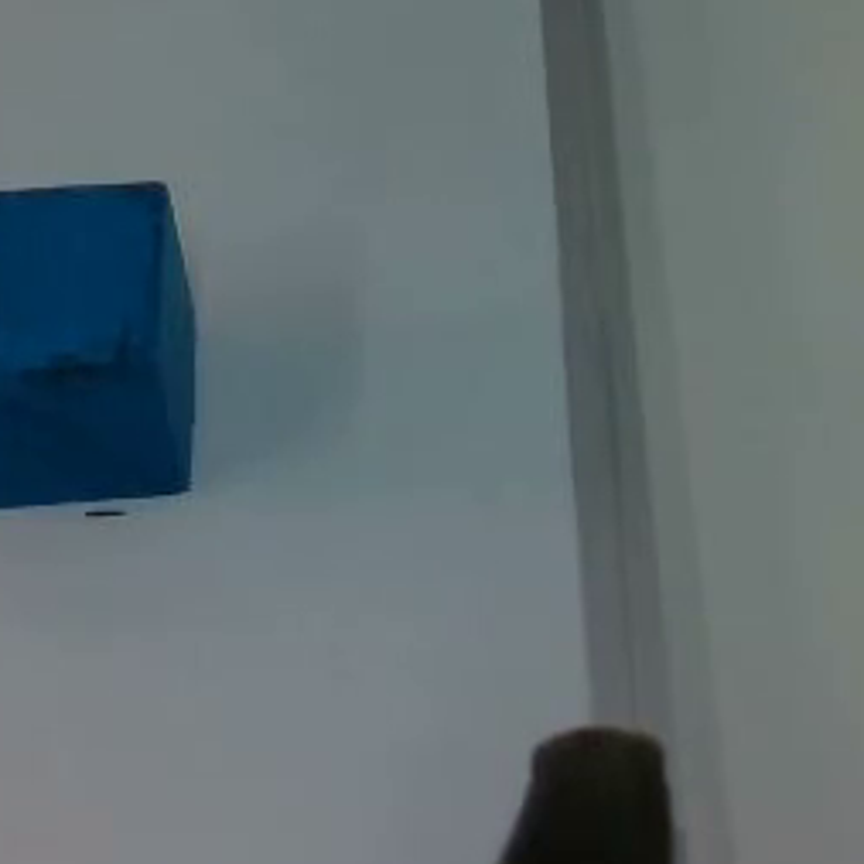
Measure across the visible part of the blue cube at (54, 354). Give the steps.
Real size: about 6.7 cm
Edge pixels: (47, 190), (62, 504)
Size in the image = sqrt((62 - 47)^2 + (504 - 190)^2) = 314 px
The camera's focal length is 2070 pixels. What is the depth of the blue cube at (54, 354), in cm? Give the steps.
Depth = focal length * real size / size in the image = 2070 * 6.7 / 314 = 44.2 cm
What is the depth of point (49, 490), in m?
0.447
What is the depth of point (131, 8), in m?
0.561
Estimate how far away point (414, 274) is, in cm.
49.6
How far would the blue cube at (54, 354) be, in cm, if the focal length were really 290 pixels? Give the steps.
Depth = focal length * real size / size in the image = 290 * 6.7 / 314 = 6.2 cm
